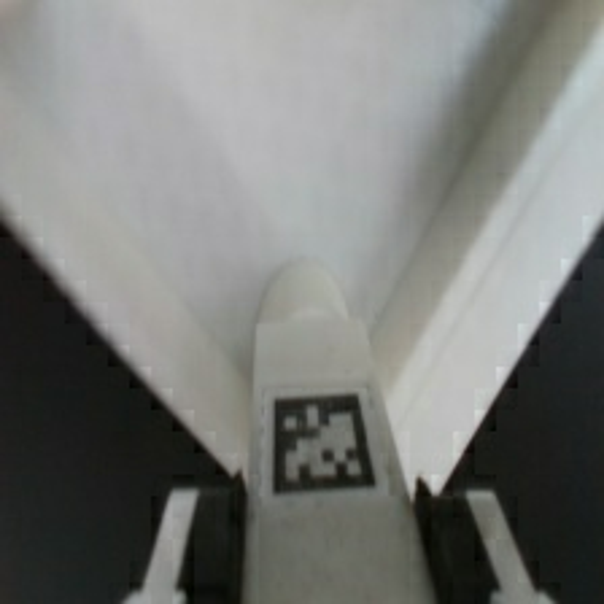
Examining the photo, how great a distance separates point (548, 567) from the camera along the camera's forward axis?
0.189 m

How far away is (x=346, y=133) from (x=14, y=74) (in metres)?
0.099

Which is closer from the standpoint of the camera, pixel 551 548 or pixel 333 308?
pixel 333 308

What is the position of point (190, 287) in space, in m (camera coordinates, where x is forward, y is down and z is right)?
(0.142, -0.002, -0.039)

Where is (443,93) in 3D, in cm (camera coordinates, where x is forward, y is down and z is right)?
(13.8, -3.7, 4.4)

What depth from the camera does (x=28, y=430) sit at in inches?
5.92

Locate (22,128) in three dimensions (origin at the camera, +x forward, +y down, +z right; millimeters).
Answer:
(117, -26, -78)

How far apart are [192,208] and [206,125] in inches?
0.62

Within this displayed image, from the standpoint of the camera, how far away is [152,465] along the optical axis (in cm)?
15.8

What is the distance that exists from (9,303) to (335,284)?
4.26 inches

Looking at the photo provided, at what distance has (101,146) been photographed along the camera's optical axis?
0.428 ft

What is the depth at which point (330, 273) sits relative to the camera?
0.476 feet

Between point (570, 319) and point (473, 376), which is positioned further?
point (570, 319)

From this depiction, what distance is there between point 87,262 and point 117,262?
10mm

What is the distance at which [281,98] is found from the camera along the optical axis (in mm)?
133

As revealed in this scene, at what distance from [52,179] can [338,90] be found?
83 millimetres

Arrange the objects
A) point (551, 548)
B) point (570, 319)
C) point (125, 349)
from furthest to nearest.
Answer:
1. point (551, 548)
2. point (570, 319)
3. point (125, 349)

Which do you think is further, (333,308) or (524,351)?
(524,351)

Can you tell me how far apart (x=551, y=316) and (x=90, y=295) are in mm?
158

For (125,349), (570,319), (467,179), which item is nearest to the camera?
(125,349)

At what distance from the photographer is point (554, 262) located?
125 mm

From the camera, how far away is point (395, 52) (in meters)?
0.134

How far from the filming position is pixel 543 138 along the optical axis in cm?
11.8
